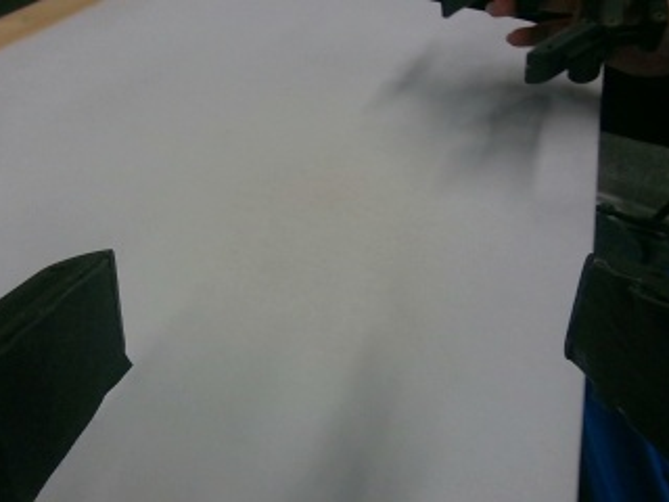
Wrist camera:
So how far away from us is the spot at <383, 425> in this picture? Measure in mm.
Approximately 204 millimetres.

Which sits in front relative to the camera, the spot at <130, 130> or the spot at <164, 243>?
The spot at <164, 243>.

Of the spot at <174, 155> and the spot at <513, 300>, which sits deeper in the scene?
The spot at <174, 155>.

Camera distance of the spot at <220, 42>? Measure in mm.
Approximately 424 millimetres.

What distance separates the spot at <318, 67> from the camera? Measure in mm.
Approximately 407 millimetres.

